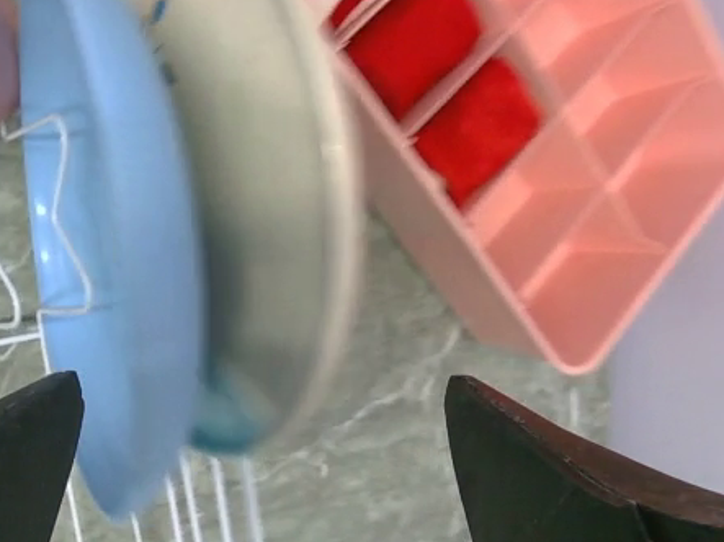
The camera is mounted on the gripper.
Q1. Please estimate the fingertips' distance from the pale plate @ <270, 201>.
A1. 2.7 inches

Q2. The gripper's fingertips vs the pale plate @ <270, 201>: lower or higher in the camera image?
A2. lower

